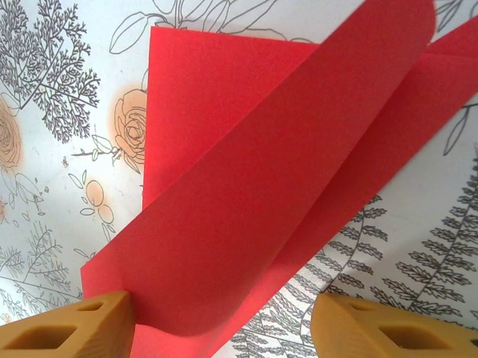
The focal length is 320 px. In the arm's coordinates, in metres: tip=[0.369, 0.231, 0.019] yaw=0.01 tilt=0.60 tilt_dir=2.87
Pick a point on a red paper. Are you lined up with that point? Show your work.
Red paper: pixel (304, 125)
Where the gripper would land, going straight down: (228, 305)
Error right in the image ≈ 0.021 m
Error up in the image ≈ 0.054 m
Image right, in the arm's axes = (cos(yaw), sin(yaw)) = (cos(0.01), sin(0.01)) = (1.000, 0.010)
Image up, in the arm's axes = (-sin(yaw), cos(yaw)) = (-0.010, 1.000)
Move = error right * image right + error up * image up = 0.021 * (1.000, 0.010) + 0.054 * (-0.010, 1.000) = (0.020, 0.054) m
New position = tip + move = (0.369, 0.231) + (0.020, 0.054) = (0.389, 0.285) m
Distance to move = sqrt(0.020^2 + 0.054^2) = 0.058 m
Lined up (within 0.02 m)? 0.058 >= 0.02, so no
